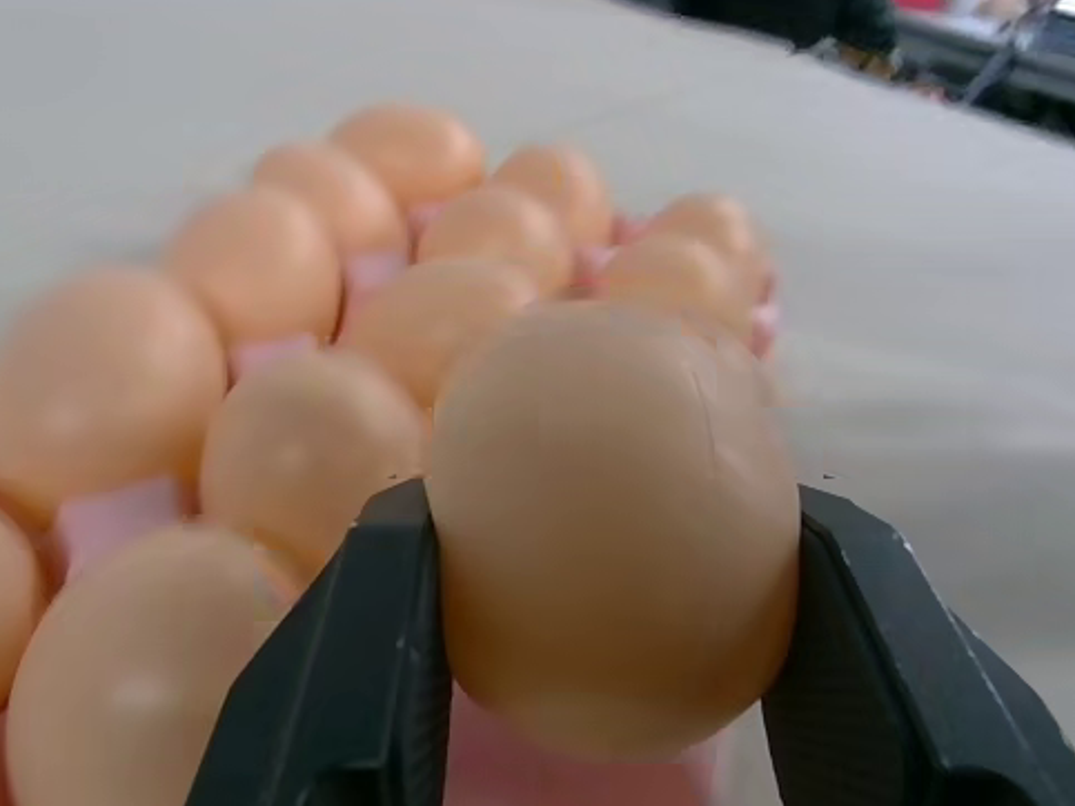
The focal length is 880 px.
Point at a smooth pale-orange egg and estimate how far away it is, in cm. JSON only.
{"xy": [610, 482], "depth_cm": 7.7}
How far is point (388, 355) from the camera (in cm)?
17.2
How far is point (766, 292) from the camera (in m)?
0.239
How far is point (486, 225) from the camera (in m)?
0.211
